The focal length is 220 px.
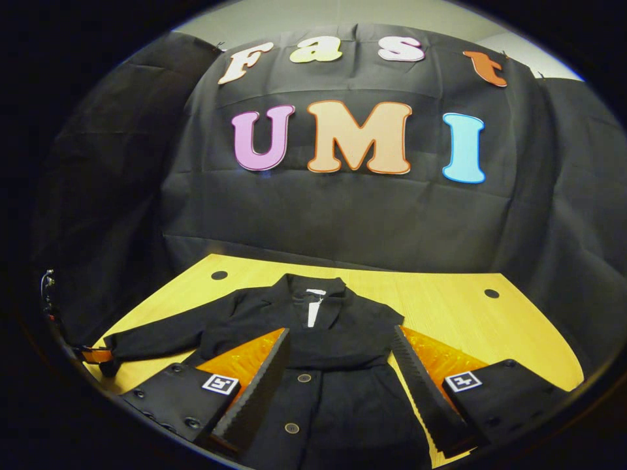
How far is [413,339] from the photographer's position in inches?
4.33

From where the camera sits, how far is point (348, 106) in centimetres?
64.6

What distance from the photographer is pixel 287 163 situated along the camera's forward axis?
0.777 meters

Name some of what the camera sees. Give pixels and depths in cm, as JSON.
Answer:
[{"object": "pale yellow wood-grain tabletop", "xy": [460, 320], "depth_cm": 38.2}, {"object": "black cloth booth wall", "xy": [342, 215], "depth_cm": 77.2}]

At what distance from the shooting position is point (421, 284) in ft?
1.855

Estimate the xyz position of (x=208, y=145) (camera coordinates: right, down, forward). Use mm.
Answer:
(-496, -482, 842)

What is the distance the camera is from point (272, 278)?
602 mm

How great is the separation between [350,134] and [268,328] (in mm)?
709

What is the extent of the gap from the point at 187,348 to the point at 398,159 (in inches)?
32.63

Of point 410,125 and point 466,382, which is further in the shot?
point 410,125

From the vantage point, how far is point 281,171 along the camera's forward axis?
2.597 ft

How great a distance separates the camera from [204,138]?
0.836m

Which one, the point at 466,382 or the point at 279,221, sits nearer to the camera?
the point at 466,382

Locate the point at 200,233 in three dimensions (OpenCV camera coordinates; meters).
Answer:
(-0.567, -0.023, 0.974)

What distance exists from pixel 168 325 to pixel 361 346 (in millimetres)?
394

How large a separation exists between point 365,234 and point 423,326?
1.465 ft

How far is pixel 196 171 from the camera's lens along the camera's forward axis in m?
0.900

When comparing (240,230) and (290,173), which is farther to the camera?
(240,230)
